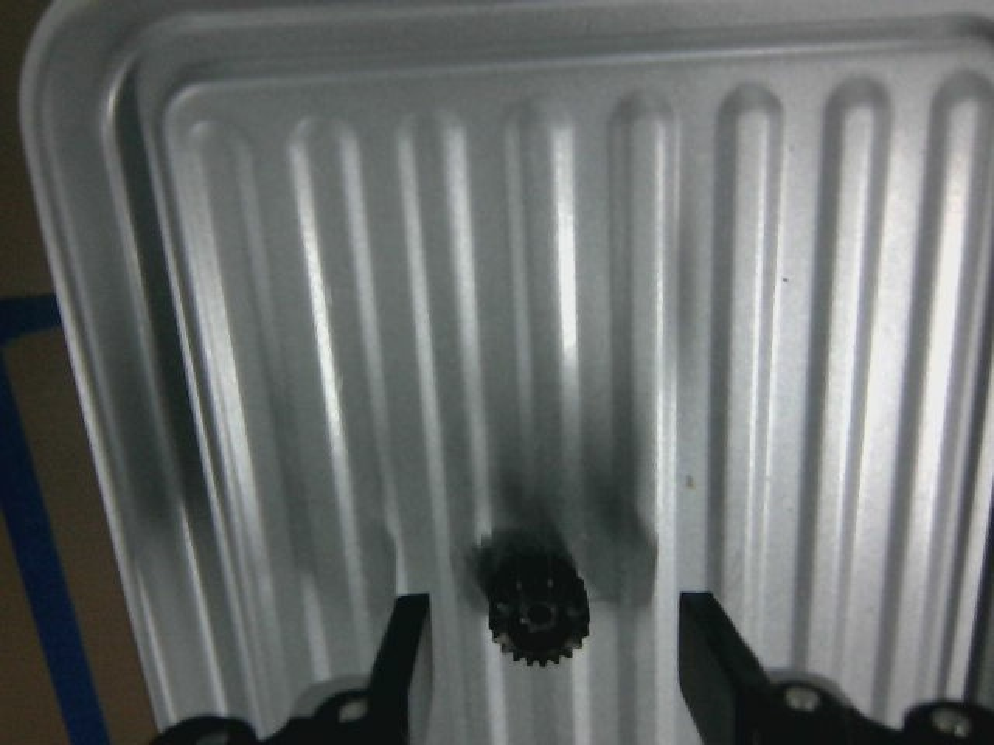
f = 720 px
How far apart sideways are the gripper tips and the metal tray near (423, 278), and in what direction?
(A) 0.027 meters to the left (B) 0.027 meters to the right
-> A
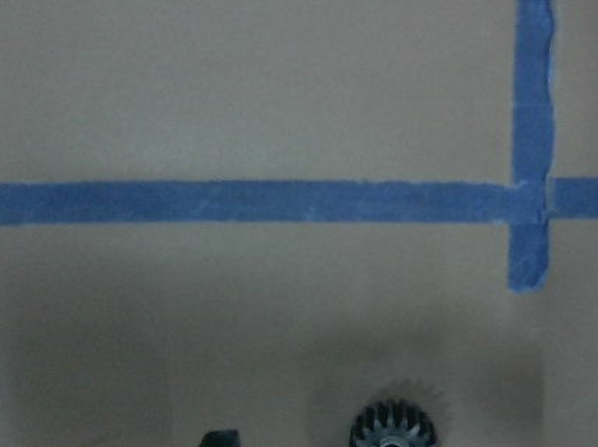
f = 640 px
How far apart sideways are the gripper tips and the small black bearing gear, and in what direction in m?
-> 0.010 meters to the left
